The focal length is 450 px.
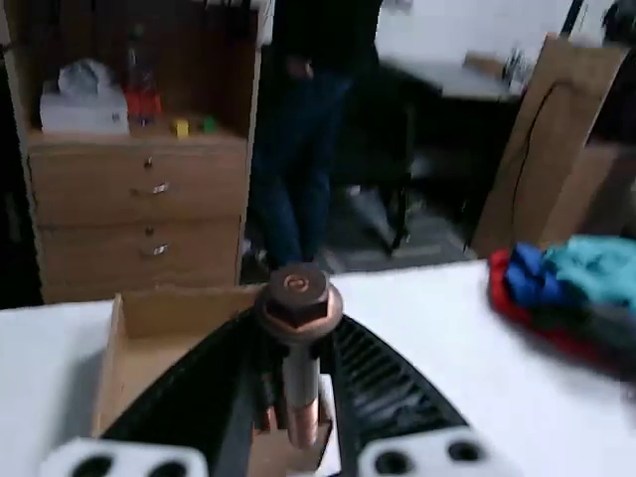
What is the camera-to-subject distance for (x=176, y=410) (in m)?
0.088

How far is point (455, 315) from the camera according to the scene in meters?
0.510

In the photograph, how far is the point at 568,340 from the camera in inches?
18.52

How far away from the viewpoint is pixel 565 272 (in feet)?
1.553

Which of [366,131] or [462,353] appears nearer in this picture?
[462,353]

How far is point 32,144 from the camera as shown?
3.891ft

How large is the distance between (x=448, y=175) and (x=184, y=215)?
176.4 centimetres

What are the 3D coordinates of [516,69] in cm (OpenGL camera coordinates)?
(95.2, 80.8, -215.5)

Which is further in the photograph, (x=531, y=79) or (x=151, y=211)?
(x=531, y=79)

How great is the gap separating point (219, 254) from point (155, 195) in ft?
0.965

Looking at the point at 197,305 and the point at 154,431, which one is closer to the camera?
the point at 154,431

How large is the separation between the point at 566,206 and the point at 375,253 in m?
0.798

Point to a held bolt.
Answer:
(298,298)

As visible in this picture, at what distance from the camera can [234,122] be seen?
154.1 centimetres

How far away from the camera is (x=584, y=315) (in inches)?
17.57

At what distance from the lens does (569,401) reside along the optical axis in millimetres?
418

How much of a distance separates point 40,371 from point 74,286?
3.803ft

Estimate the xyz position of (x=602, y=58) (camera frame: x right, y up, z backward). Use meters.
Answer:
(0.963, 0.607, -1.512)
